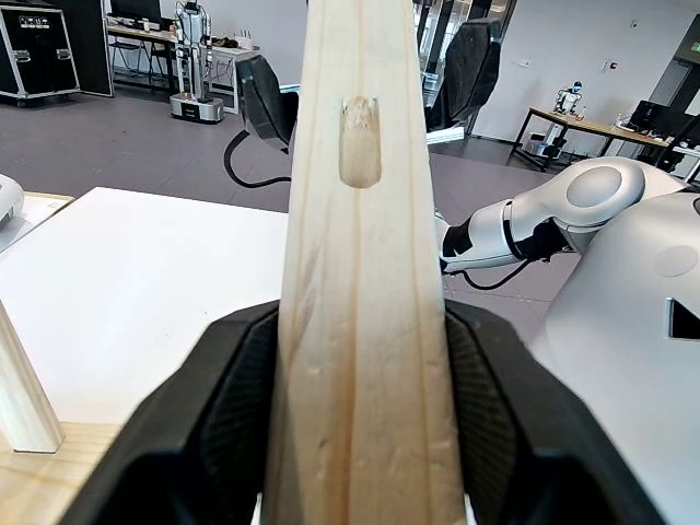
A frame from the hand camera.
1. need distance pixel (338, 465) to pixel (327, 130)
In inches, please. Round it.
around 4 in
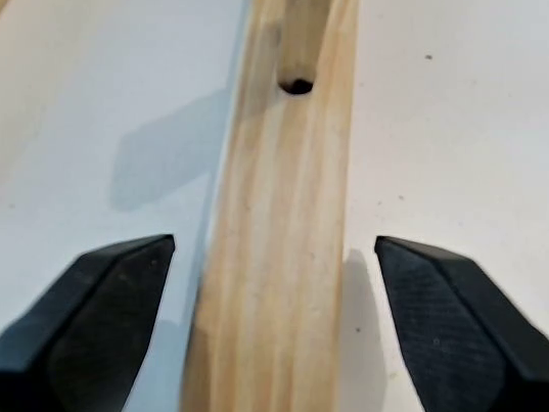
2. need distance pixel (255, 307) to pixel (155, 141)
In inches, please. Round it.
around 3 in
